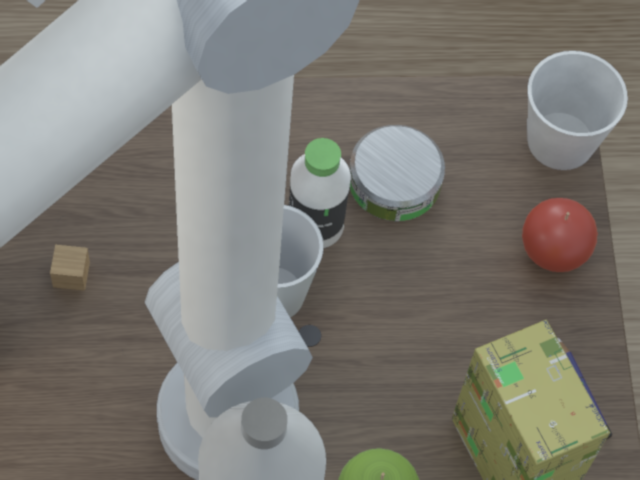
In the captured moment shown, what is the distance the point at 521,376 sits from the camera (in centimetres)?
126.3

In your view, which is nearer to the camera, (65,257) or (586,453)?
(586,453)

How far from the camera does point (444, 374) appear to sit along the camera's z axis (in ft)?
4.675

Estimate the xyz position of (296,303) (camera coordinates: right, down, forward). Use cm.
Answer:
(-2.0, 5.4, 141.1)

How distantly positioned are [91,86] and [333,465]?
654mm

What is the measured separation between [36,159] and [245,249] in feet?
0.844

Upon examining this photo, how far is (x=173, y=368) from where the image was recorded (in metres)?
1.381

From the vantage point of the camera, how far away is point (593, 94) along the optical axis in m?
1.512

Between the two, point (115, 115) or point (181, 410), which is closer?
point (115, 115)

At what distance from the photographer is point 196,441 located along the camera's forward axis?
134.9 cm

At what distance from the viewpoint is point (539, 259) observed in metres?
1.444

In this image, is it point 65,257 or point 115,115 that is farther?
point 65,257

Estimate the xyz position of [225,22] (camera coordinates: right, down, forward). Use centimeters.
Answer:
(-4.4, -10.2, 77.5)

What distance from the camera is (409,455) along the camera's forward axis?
1390 mm

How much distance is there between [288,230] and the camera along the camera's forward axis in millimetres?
1409

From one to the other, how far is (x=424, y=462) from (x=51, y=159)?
0.663 metres

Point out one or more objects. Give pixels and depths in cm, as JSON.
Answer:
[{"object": "cube", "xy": [70, 267], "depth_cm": 142.3}, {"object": "cup", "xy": [572, 106], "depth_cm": 153.7}]

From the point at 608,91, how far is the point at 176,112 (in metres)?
0.663
